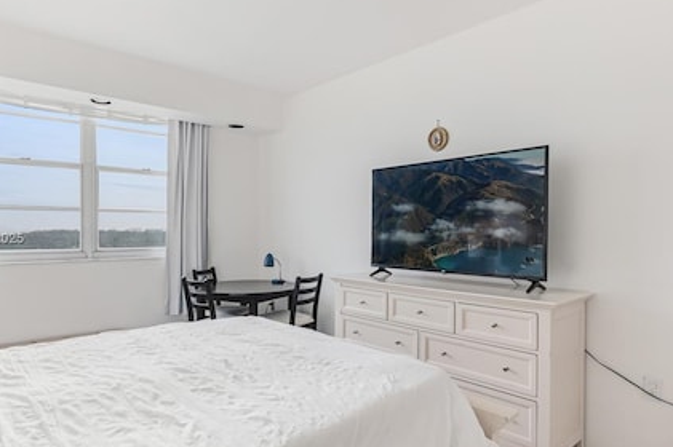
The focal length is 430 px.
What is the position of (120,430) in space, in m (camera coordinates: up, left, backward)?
(-0.53, 0.56, -1.08)

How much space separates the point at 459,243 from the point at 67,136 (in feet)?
11.5

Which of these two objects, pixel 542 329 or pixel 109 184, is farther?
pixel 109 184

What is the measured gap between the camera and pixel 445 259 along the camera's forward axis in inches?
112

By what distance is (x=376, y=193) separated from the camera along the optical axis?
334 cm

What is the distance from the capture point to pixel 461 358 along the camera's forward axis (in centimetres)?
247

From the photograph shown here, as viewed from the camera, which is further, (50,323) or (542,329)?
(50,323)

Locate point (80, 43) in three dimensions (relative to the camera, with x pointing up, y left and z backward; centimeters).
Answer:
(136, 195, -329)

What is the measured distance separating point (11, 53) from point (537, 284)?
379cm

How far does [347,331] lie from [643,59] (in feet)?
7.89

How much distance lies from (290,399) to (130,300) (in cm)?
327

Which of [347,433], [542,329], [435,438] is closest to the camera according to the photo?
[347,433]

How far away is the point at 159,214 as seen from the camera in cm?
429

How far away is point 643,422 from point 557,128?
168 centimetres

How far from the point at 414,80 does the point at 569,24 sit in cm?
111

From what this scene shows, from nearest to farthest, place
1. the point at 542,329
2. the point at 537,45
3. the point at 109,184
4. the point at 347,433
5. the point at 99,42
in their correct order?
1. the point at 347,433
2. the point at 542,329
3. the point at 537,45
4. the point at 99,42
5. the point at 109,184

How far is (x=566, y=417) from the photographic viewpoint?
2.27 metres

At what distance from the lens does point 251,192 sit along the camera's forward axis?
4.87 m

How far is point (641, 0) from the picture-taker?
2.32 m

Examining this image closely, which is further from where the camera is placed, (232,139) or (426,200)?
(232,139)

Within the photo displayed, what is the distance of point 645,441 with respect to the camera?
222 cm

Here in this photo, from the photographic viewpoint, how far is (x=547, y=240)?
241 cm

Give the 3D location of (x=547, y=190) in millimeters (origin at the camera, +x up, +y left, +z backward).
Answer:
(176, -1148, -2363)
